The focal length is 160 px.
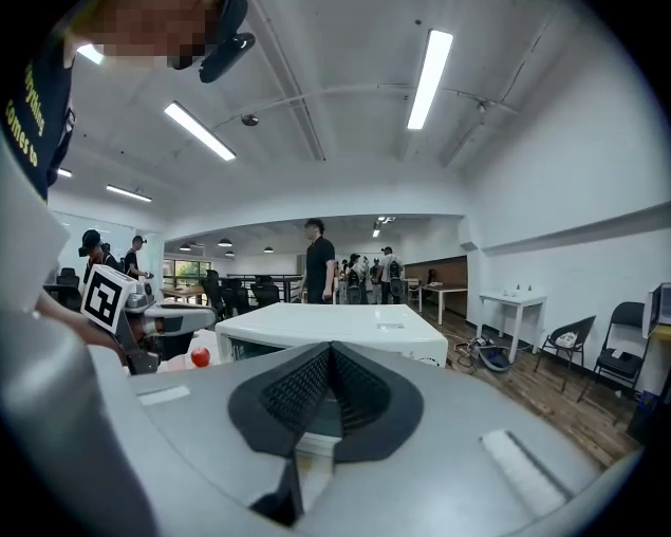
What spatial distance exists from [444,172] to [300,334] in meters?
3.751

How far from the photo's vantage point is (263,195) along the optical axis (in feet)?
10.078

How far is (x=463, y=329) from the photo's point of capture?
8.039ft

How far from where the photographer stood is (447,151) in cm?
217.3

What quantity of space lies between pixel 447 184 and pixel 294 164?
10.377ft

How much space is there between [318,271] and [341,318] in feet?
5.175

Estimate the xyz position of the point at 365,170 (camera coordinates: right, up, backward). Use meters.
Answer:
(0.580, 1.900, -2.765)

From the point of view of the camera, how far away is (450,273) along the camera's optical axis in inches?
142.43

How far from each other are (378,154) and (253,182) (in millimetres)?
2800

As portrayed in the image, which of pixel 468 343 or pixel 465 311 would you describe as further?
pixel 465 311

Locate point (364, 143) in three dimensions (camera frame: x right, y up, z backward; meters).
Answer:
(0.530, 2.290, -2.426)

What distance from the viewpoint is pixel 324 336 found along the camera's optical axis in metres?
0.250

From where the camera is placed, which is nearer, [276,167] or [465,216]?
[465,216]

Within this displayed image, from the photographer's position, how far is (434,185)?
8.385 ft

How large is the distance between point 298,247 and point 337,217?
7.078 feet

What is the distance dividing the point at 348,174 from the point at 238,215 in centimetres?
255.7

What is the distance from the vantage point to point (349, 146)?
2.534 m

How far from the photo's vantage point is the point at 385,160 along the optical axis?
2.698m

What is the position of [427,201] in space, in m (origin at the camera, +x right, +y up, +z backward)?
(1.720, 1.245, -2.592)

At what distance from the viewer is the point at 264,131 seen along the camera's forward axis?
6.899 feet

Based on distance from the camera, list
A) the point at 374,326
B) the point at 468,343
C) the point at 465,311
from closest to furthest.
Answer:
the point at 374,326 < the point at 468,343 < the point at 465,311

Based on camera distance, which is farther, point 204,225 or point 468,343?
point 204,225

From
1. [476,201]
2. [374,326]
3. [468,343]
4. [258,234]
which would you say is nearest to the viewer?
[374,326]
